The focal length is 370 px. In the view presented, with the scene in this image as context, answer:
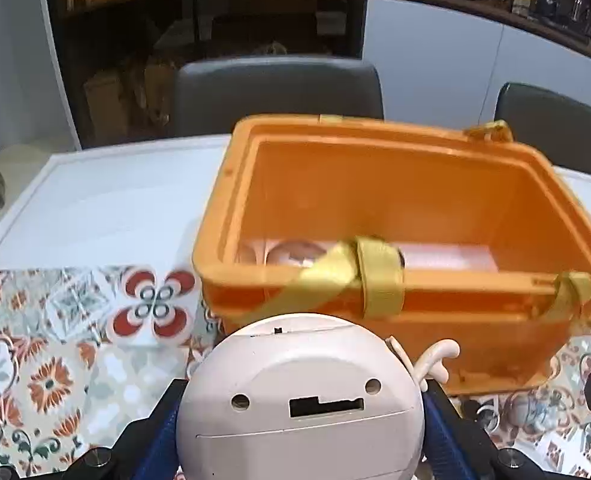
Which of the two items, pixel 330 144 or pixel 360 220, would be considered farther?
pixel 360 220

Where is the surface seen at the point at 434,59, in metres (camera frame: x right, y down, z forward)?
(0.362, -0.496, 0.854)

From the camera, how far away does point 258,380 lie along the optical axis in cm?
8.5

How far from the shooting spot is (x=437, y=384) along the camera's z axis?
10.1cm

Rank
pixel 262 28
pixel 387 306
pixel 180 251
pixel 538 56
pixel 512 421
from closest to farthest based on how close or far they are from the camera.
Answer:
pixel 387 306
pixel 512 421
pixel 180 251
pixel 538 56
pixel 262 28

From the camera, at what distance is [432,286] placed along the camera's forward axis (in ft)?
0.57

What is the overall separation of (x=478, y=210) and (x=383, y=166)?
0.12m

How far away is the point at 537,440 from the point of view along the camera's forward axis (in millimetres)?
235

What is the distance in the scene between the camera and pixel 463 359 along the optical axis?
0.826 feet

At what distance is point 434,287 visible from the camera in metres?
0.17

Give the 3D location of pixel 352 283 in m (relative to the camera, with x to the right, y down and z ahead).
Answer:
(0.027, 0.020, 0.174)

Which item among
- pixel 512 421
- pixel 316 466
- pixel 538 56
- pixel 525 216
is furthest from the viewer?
pixel 538 56

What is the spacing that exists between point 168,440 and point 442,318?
0.531ft

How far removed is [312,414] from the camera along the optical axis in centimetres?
8.5

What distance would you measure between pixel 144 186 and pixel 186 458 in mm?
476

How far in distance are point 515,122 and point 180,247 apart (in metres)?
0.62

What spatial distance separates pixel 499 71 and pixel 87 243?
107.6 cm

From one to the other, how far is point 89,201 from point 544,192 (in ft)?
1.83

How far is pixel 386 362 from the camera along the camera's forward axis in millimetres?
91

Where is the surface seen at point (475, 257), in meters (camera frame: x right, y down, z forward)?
(0.200, 0.015, 0.377)

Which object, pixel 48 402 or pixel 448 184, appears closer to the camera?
pixel 48 402

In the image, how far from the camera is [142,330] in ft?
1.05

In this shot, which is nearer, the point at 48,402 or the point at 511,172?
the point at 48,402
